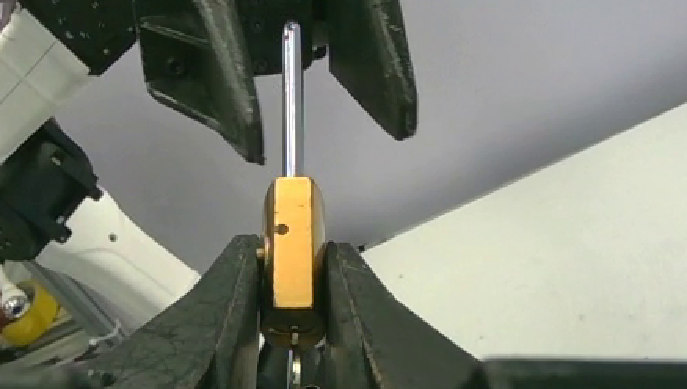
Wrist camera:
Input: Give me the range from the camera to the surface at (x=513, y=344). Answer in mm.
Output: 675 mm
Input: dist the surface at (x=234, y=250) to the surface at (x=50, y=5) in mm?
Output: 263 mm
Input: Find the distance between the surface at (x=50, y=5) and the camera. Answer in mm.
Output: 337 mm
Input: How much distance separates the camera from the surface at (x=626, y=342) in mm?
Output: 629 mm
